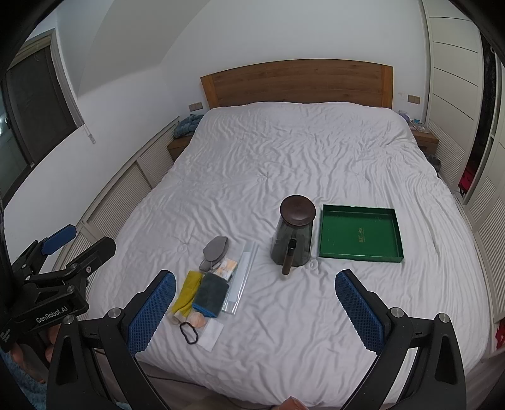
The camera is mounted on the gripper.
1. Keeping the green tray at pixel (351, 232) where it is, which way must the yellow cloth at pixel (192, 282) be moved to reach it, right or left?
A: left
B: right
B
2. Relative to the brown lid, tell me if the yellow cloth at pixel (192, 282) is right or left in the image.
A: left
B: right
A
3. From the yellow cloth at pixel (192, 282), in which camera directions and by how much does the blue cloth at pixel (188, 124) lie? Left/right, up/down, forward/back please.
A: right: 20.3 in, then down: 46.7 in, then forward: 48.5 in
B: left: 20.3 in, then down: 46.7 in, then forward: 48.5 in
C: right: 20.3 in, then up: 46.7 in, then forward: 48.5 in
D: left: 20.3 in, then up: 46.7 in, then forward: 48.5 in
D
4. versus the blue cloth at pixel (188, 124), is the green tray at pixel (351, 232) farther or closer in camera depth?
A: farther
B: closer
B
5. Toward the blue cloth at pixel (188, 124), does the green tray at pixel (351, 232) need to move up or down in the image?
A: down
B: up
B
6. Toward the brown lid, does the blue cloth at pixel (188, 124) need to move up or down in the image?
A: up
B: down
B
